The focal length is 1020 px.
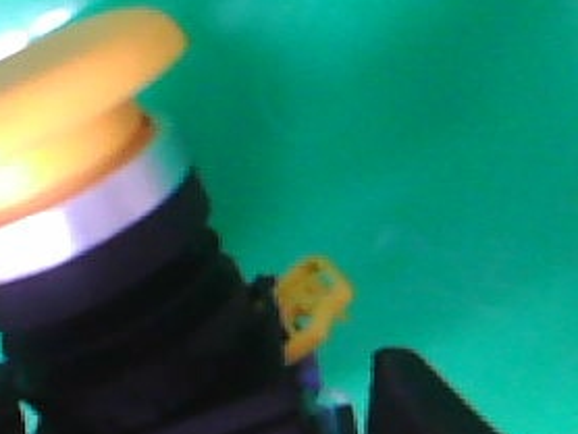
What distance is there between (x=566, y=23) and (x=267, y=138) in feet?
0.164

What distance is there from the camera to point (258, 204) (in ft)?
0.542

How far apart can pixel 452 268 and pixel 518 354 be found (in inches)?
0.75

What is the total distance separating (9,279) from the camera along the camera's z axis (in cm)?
10.2

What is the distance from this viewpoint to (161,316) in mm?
107

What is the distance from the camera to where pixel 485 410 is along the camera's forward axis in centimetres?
18.0

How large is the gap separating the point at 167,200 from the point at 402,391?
0.031 metres

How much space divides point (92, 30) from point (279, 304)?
0.041 m

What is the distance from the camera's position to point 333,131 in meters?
0.164

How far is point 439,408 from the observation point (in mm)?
102

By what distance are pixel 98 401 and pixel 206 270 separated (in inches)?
0.74

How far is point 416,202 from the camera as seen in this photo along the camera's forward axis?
6.65 inches

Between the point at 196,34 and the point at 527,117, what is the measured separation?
0.054 meters

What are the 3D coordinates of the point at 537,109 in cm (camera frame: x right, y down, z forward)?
(3.9, -1.7, 16.8)

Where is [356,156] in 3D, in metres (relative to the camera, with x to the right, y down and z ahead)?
(0.011, -0.010, 0.166)

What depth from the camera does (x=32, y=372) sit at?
4.20 inches

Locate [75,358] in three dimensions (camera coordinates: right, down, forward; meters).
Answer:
(-0.022, 0.015, 0.105)

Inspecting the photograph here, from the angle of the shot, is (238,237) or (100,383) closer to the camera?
(100,383)

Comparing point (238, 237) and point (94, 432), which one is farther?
point (238, 237)

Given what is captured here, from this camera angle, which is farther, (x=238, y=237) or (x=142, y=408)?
(x=238, y=237)

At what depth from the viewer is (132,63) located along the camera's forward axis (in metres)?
0.105
